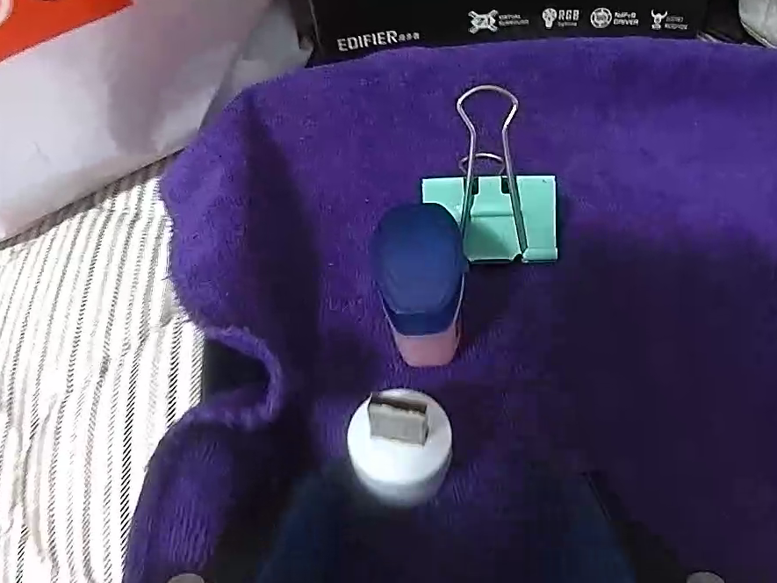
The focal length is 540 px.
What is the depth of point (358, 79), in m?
0.179
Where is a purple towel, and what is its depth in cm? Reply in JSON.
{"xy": [723, 345], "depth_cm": 14.9}
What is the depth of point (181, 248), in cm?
13.8
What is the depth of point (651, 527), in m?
0.123
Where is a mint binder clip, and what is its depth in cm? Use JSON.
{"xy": [504, 214], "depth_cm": 16.0}
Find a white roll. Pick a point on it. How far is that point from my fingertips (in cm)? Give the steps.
Where the fingertips would meet: at (443, 483), depth ≈ 13.1 cm
White roll: at (397, 471), depth ≈ 11.3 cm
Ahead = object depth - fingertip depth = 11.3 - 13.1 = -1.8 cm
Right of the fingertips ≈ -1.0 cm
Down from the fingertips ≈ -0.7 cm
Straight-line distance = √(ahead² + right² + down²) = √((-1.8)² + (-1.0)² + (-0.7)²) = 2.2 cm
